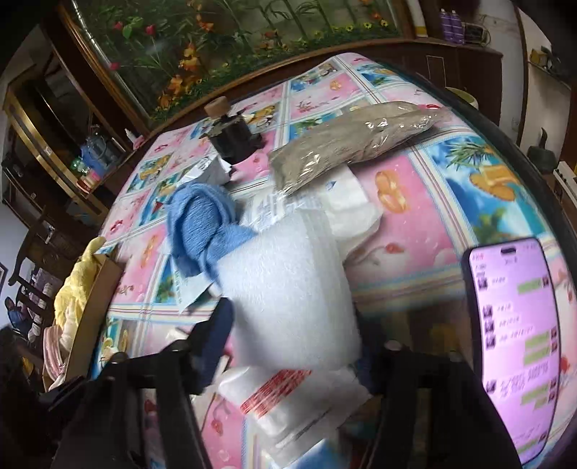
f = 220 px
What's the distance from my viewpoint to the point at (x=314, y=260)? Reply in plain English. The estimated depth of the point at (x=314, y=260) from the camera is 3.6 in.
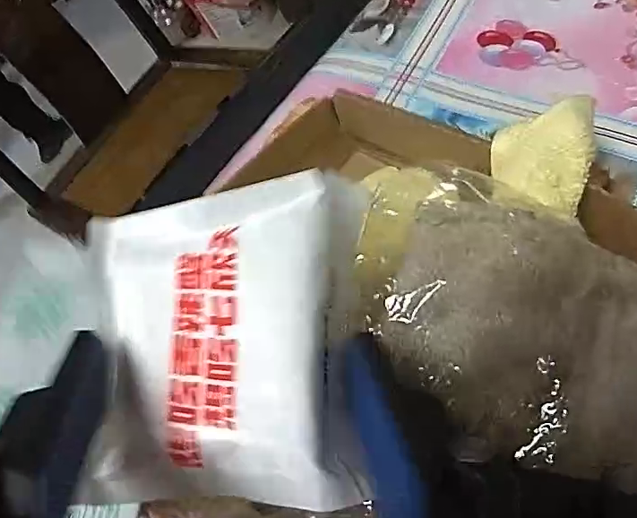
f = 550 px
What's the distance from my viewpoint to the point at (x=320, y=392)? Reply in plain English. The estimated depth of the point at (x=320, y=392) from the camera is 4.1 in.
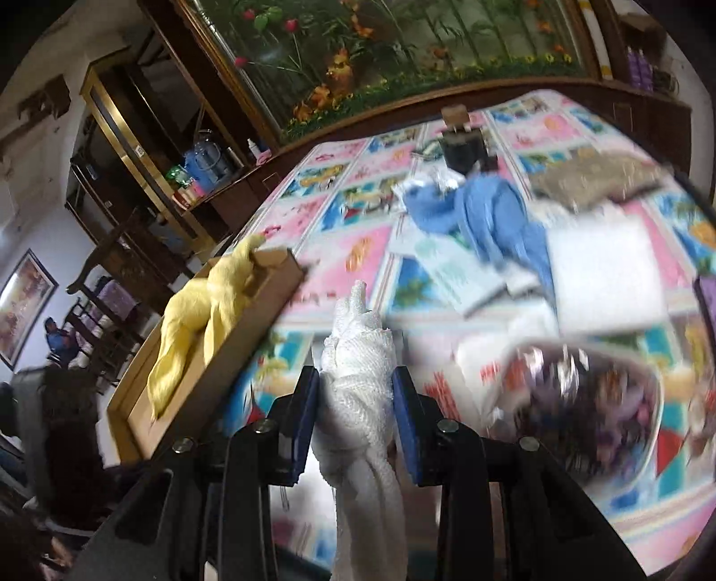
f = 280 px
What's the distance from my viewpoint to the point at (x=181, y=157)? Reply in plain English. The estimated depth of the point at (x=181, y=157) from the camera is 63.3 in.
